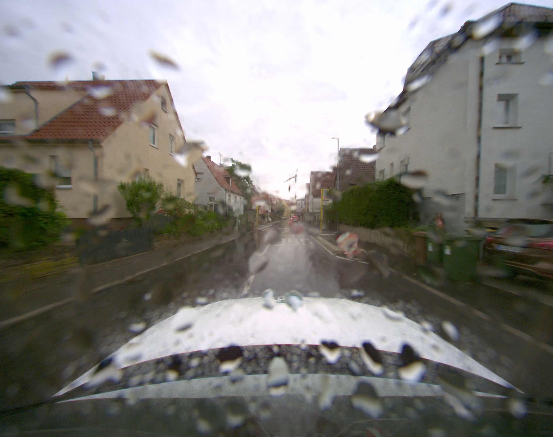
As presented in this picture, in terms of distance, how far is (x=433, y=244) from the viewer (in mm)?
5484

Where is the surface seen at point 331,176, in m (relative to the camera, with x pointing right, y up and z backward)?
(11.00, 8.22, -41.45)

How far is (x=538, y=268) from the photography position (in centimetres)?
407

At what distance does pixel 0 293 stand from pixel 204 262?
10.1 m

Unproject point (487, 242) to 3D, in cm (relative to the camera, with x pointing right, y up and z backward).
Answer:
(539, -60, -524)

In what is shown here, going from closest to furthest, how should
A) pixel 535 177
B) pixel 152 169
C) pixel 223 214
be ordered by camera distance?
pixel 535 177 < pixel 152 169 < pixel 223 214

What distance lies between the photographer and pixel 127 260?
710 centimetres

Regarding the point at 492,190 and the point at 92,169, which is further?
the point at 92,169

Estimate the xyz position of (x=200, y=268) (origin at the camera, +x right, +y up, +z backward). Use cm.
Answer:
(-527, -343, -1461)

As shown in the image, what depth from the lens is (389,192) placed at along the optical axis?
885 centimetres

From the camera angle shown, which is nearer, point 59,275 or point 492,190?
point 59,275

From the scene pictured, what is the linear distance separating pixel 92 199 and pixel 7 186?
4.80m

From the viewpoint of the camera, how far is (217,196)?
25103 mm

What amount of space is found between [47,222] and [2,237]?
30.6 inches

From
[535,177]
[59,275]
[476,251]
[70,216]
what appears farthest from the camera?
[535,177]

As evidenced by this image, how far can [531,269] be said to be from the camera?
414 cm

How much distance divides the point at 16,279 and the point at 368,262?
8942mm

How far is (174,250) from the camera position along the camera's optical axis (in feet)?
31.3

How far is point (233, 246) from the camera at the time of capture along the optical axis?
20.8m

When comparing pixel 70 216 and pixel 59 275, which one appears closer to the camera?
pixel 59 275

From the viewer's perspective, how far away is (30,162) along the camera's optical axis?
9134 millimetres

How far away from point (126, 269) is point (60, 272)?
4.46 ft

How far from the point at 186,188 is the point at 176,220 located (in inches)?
205
